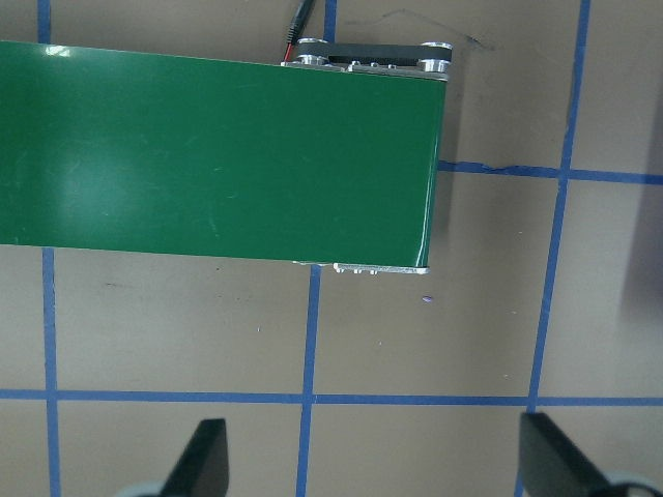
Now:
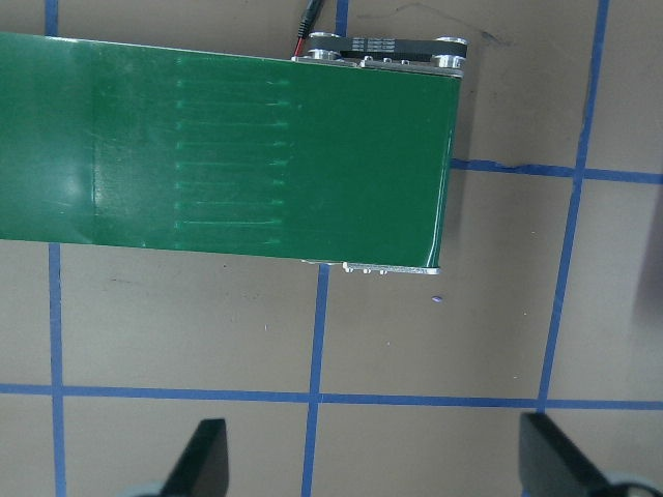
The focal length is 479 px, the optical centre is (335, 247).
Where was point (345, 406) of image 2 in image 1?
[338, 406]
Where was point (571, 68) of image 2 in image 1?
[554, 72]
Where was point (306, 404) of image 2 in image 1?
[299, 405]
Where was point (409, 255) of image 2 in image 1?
[399, 255]
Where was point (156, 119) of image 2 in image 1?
[149, 124]
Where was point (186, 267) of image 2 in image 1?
[180, 270]
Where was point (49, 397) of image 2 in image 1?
[43, 401]
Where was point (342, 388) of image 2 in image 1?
[335, 389]
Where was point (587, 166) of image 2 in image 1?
[572, 167]
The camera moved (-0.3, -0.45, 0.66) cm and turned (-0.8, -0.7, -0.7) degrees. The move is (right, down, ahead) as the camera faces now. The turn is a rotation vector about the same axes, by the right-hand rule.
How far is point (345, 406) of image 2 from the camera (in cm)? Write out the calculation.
Match in image 1: (338, 406)
Lens distortion: small
With the camera's turn undone = (338, 406) rotated by (0.8, 0.7, 0.7) degrees = (342, 399)
Shift in y = 399 - 406 = -7 px, too small to triangulate
Depth by eye ≈ 47.9 cm
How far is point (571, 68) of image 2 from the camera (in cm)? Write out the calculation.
Match in image 1: (554, 72)
Lens distortion: small
With the camera's turn undone = (554, 72) rotated by (0.8, 0.7, 0.7) degrees = (564, 66)
Shift in x = 564 - 571 = -7 px, too small to triangulate
Depth by eye ≈ 43.5 cm
